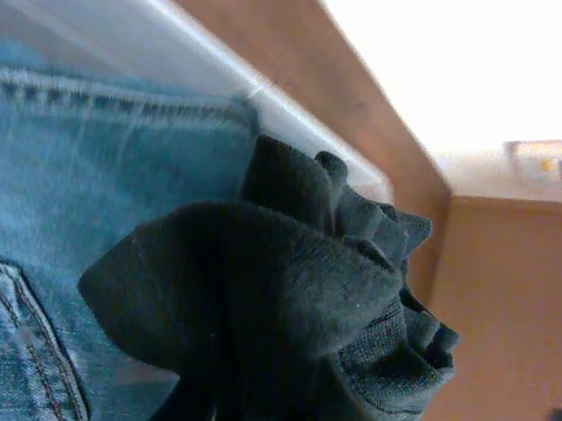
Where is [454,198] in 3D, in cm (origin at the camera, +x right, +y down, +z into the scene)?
(35.3, -2.5, 78.9)

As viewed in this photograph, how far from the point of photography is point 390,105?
562 millimetres

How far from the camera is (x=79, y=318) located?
14.0cm

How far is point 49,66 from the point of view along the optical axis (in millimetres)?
129

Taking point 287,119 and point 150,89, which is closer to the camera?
point 150,89

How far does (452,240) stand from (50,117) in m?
0.772

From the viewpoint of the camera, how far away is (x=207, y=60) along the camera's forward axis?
0.494ft

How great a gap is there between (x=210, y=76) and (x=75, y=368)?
127 millimetres

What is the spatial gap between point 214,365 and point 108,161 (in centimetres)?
9.8

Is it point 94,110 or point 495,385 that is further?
point 495,385

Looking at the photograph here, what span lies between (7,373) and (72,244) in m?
0.050

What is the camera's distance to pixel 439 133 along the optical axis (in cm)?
60.7

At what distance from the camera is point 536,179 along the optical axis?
64.1 cm

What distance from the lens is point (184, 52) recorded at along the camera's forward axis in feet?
0.476

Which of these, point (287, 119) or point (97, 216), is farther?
point (287, 119)

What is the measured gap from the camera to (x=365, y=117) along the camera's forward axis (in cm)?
51.1

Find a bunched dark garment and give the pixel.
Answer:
(274, 292)

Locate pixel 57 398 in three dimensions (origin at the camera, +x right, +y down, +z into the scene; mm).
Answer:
(-84, 71, 138)
